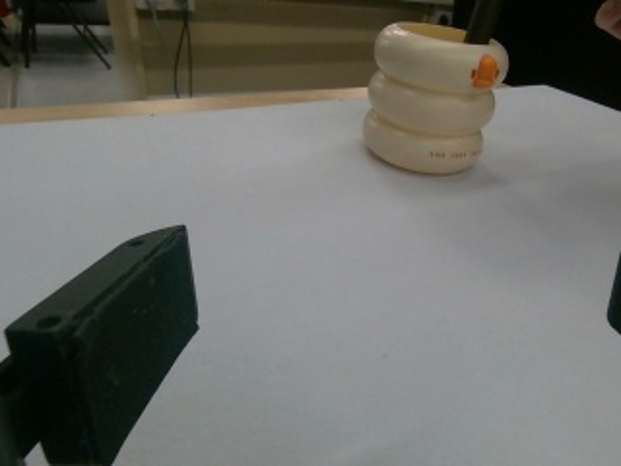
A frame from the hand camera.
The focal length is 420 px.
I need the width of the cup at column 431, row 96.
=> ~0.098 metres
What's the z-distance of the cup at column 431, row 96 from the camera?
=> ~0.300 metres
